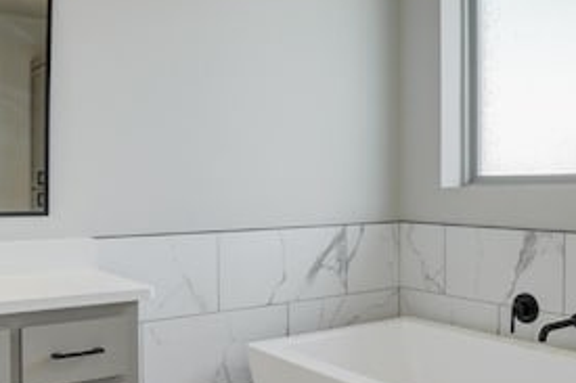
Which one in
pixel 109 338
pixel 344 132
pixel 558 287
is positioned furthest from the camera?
pixel 344 132

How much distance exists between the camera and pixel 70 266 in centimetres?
232

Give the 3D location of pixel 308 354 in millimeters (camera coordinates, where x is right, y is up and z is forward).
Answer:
(87, -611, 2554)

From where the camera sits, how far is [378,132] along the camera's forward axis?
10.1 ft

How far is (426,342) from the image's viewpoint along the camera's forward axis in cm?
272

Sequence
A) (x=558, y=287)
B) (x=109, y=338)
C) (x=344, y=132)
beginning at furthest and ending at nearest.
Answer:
(x=344, y=132) → (x=558, y=287) → (x=109, y=338)

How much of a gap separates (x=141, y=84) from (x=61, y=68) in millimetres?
262

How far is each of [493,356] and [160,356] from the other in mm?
1208

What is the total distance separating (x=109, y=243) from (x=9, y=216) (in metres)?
0.32

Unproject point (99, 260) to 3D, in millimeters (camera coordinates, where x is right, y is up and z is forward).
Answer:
(-616, -231, 2383)

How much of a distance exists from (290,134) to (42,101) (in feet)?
3.09

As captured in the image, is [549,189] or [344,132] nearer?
[549,189]

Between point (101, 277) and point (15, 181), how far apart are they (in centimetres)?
43

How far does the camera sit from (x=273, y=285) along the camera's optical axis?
2.75m

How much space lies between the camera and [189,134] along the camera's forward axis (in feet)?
8.44

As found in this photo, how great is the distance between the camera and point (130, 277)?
95.7 inches

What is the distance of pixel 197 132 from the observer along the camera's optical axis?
2591mm

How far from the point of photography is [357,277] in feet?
9.80

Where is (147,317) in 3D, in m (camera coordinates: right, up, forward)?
(-0.48, -0.44, 2.49)

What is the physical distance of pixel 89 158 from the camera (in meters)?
2.38

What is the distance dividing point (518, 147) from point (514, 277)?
58 cm

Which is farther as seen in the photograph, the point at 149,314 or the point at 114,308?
the point at 149,314
